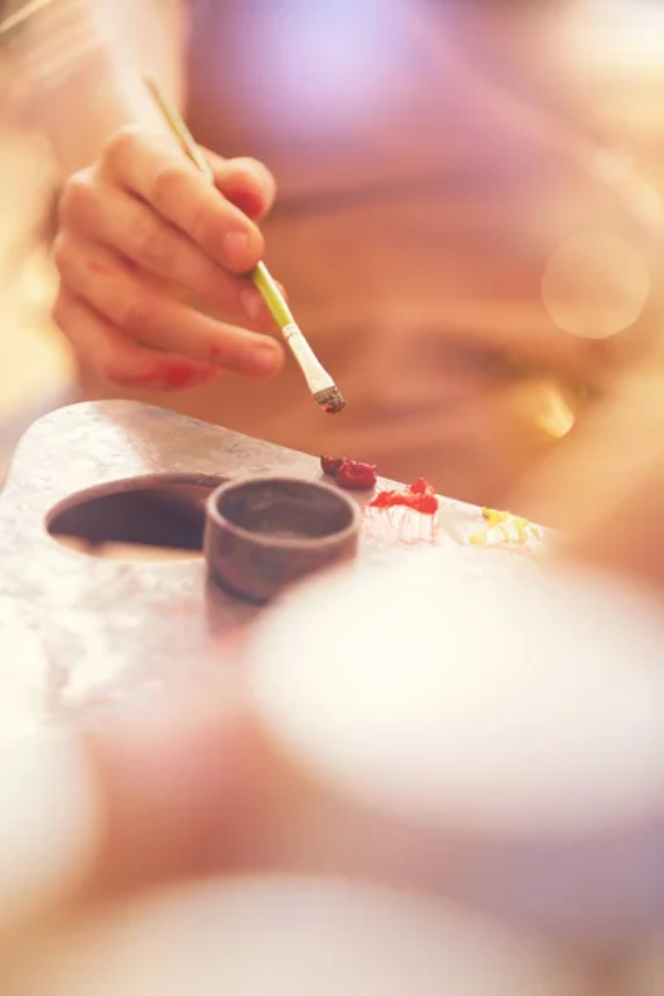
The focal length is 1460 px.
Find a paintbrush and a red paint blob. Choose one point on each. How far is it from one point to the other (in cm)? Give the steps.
Paintbrush: pixel (259, 273), depth ≈ 52.3 cm
Red paint blob: pixel (410, 498), depth ≈ 47.7 cm
Gap across the image ≈ 9.6 cm
Depth gap = 52.3 - 47.7 = 4.6 cm
Total distance = √(gap across the image² + depth gap²) = √(9.6² + 4.6²) = 10.6 cm
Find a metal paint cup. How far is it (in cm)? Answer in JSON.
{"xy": [276, 533], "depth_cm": 42.1}
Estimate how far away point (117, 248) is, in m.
0.595
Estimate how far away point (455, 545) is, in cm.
45.8
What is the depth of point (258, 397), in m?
0.723
